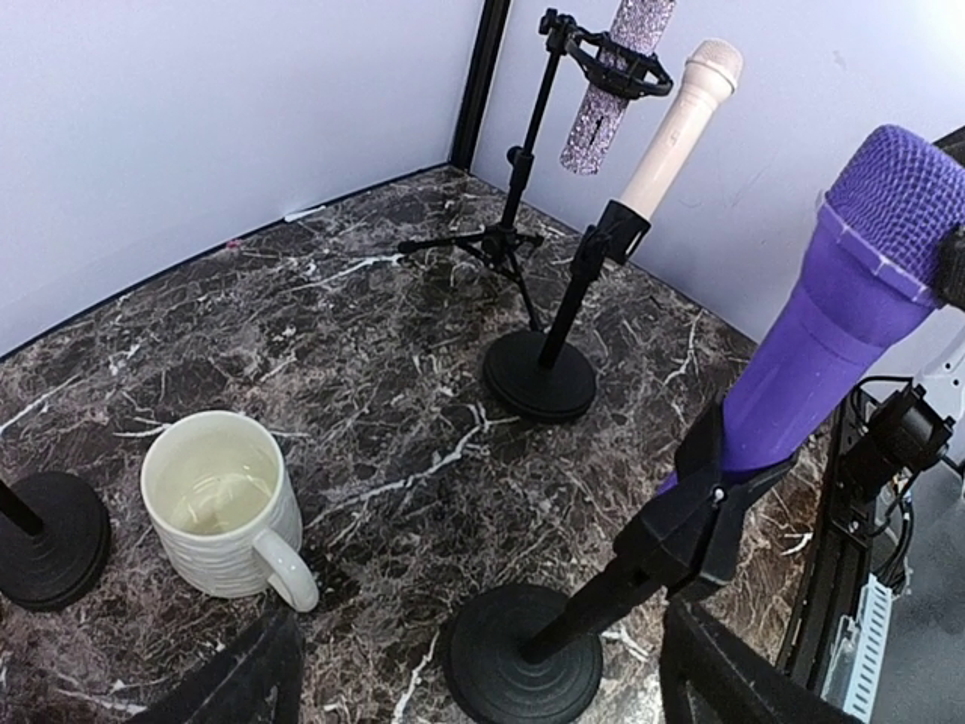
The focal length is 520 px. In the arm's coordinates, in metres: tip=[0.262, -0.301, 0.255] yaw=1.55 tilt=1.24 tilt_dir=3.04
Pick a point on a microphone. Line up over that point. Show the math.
Microphone: at (822, 332)
Spot straight below the gripper: below the picture
Offset right in the picture ≈ 0.095 m
Offset up in the picture ≈ 0.068 m
Picture right, in the arm's axes = (cos(yaw), sin(yaw)) = (cos(1.55), sin(1.55)) = (0.021, 1.000)
Picture up, in the arm's axes = (-sin(yaw), cos(yaw)) = (-1.000, 0.021)
Move = offset right * picture right + offset up * picture up = 0.095 * (0.021, 1.000) + 0.068 * (-1.000, 0.021) = (-0.066, 0.096) m
Target = tip + move = (0.262, -0.301) + (-0.066, 0.096) = (0.196, -0.205) m
Length of the move = sqrt((-0.066)^2 + 0.096^2) = 0.116 m
Lined up before moving (within 0.02 m)? 0.116 >= 0.02, so no
